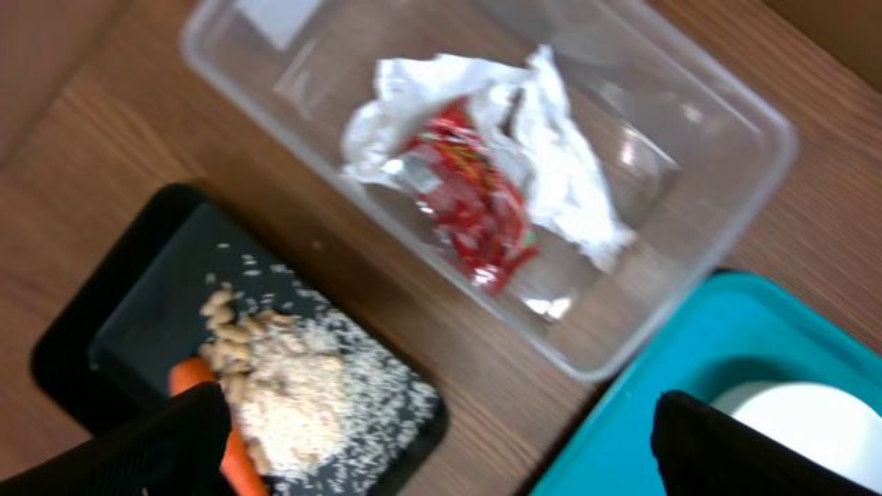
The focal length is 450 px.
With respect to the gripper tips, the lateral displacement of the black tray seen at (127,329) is 25.3 cm to the left.
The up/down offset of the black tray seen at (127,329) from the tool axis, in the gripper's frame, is 14.3 cm down.
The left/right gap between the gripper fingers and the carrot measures 18.7 cm to the left.
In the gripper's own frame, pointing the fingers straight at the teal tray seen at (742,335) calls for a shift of 22.6 cm to the right and 13.5 cm down.
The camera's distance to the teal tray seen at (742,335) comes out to 33.6 cm.
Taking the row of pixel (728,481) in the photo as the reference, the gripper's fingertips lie above it.
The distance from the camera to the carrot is 33.1 cm.
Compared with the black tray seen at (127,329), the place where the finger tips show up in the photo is lower.
